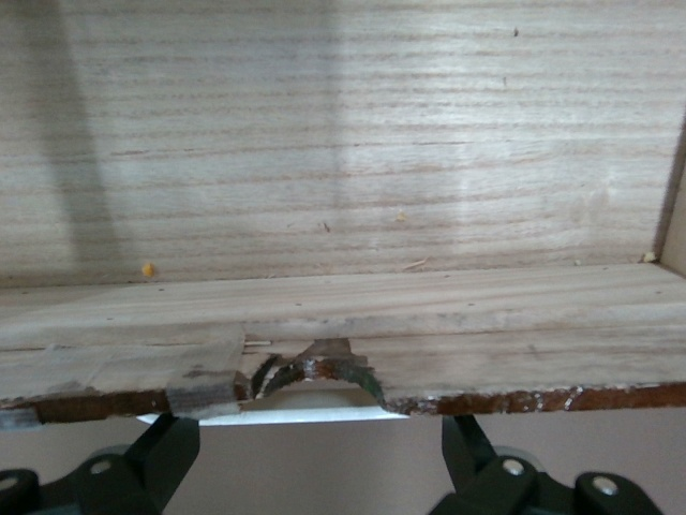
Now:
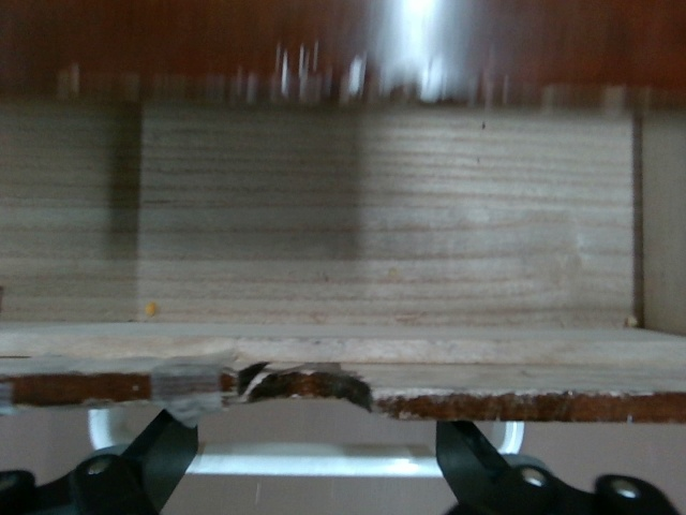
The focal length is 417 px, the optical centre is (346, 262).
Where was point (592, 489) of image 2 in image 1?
on the gripper
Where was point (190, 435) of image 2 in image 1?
on the gripper
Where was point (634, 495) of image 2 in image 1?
on the gripper
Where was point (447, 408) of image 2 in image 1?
on the gripper
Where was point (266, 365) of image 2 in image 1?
on the gripper
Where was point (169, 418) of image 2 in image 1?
on the gripper
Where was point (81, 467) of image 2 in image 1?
on the gripper
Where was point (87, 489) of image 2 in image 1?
on the gripper
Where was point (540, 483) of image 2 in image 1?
on the gripper
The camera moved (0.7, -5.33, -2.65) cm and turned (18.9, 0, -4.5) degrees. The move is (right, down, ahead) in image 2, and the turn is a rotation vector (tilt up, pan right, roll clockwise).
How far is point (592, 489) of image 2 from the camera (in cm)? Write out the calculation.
In image 1: it moves with the camera, so can't triangulate
Depth by eye ≈ 9.5 cm
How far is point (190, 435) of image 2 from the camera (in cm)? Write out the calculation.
In image 1: it moves with the camera, so can't triangulate
Depth by eye ≈ 14.5 cm
